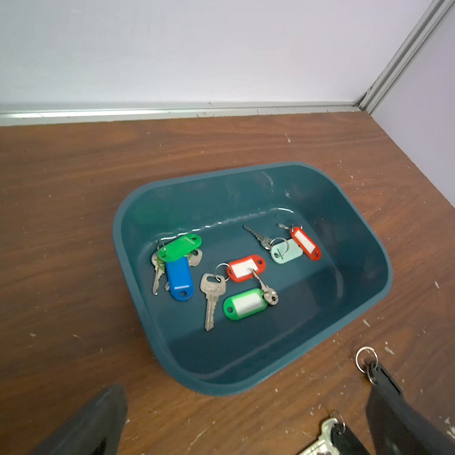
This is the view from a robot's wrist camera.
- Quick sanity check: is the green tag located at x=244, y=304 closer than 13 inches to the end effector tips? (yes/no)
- Yes
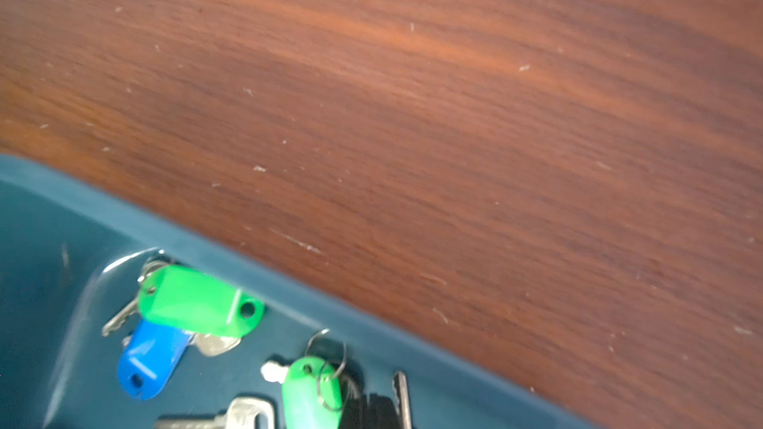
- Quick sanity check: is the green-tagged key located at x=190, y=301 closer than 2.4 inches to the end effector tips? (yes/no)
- No
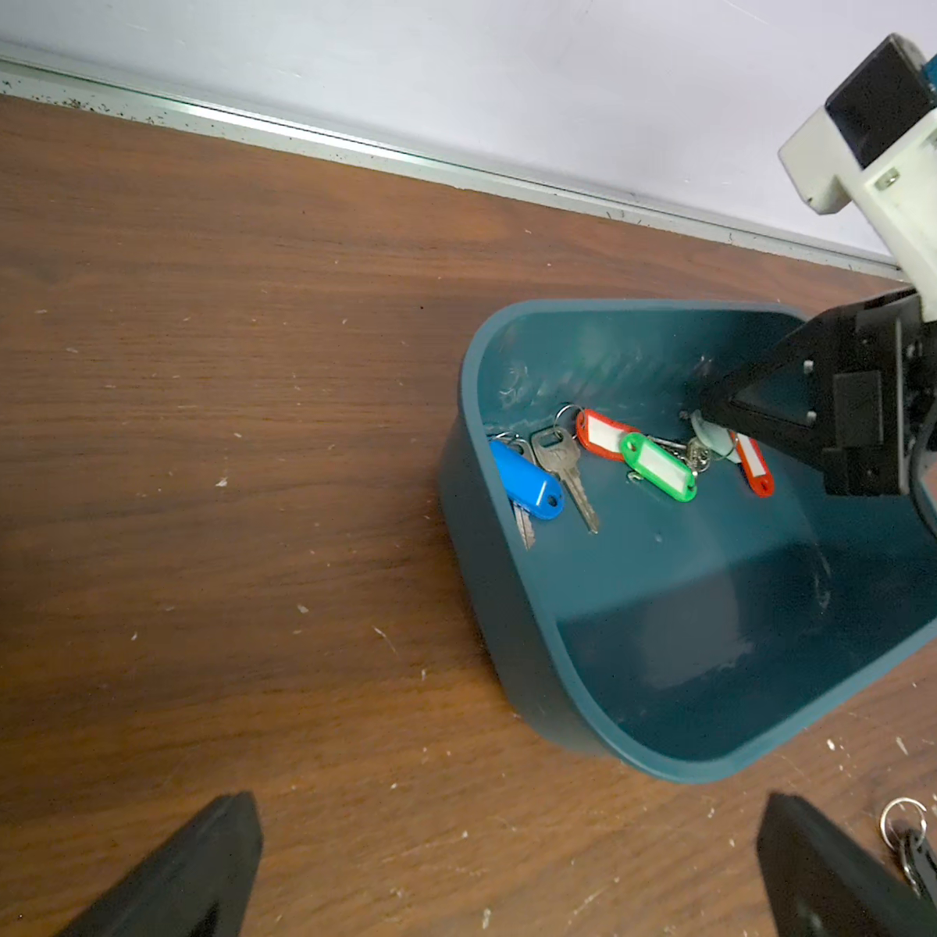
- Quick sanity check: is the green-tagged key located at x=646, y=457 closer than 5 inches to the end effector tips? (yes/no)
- No
